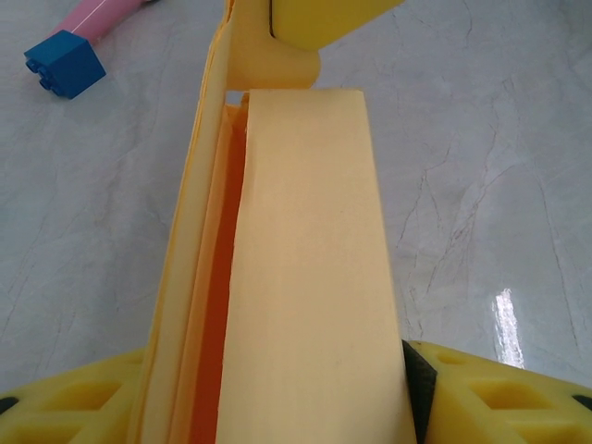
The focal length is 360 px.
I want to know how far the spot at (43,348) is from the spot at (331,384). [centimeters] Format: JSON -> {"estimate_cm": 18.0}
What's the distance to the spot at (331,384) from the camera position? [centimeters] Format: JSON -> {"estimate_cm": 7.3}
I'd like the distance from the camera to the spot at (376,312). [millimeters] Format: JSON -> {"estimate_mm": 83}
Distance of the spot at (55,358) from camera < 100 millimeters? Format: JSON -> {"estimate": false}
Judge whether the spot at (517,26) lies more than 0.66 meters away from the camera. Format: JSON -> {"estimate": false}
